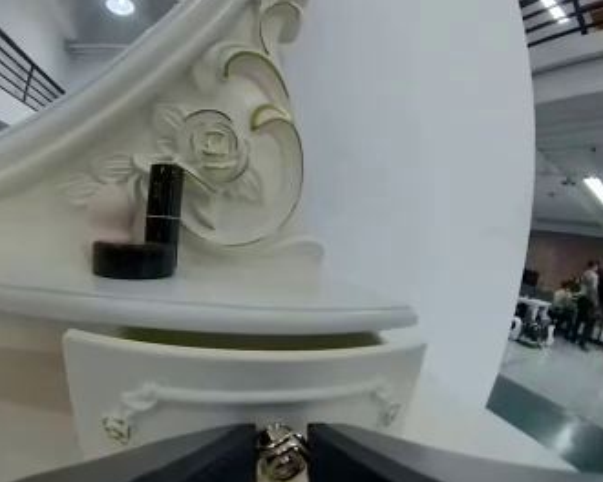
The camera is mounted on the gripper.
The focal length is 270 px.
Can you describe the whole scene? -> A cream piece of furniture with carved roses, scrolls and gold trim fills much of the view, and dark gripper fingers are at the knob of its drawer. A black tube, a low black round item and a pinkish rounded object sit on the ledge above. Behind it is a large indoor space with dark railings high up and people in the distance on the right.
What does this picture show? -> A gripper is at the handle of a slightly open drawer in an ornate cream piece of furniture, with a few small items on the ledge above.
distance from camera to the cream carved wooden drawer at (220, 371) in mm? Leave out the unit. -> 90
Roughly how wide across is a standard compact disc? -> About 12 centimetres
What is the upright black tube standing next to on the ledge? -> A pinkish rounded object and a low black round item
